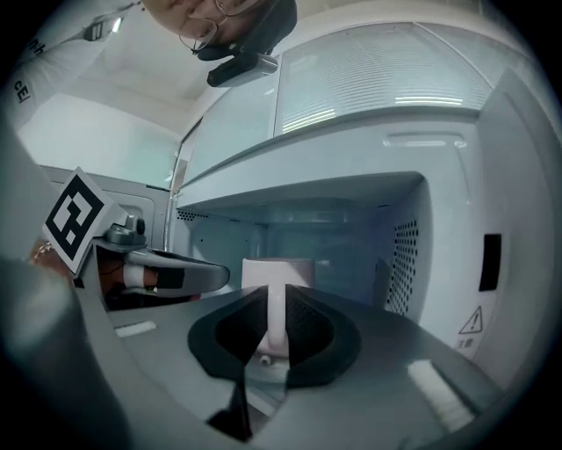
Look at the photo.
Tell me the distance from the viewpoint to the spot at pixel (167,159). That's 1.83 metres.
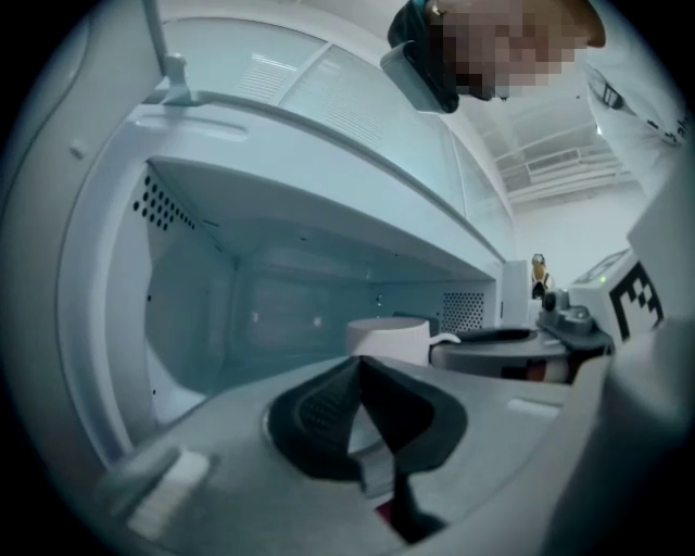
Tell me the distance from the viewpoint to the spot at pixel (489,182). That's 1.58 metres.
